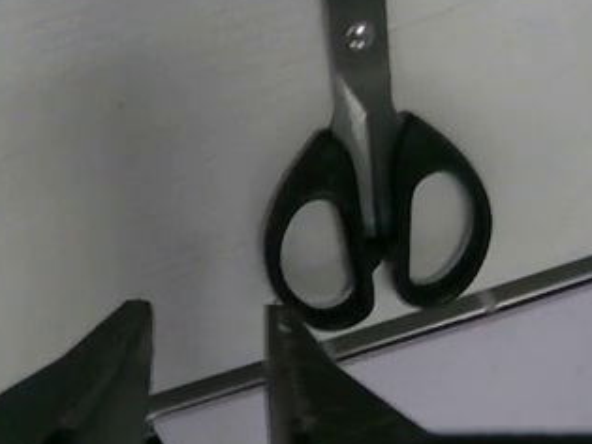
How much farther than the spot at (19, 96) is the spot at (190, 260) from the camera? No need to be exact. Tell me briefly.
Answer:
It's 4 centimetres farther away.
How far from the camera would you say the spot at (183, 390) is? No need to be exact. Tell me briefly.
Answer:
It's 23 centimetres away.
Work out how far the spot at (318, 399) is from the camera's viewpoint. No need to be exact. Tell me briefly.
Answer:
The camera is 9 centimetres from the spot at (318, 399).
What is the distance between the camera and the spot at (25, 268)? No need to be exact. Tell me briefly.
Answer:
Close to 20 centimetres.
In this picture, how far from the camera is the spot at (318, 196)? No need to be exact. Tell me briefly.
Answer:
20 centimetres from the camera.
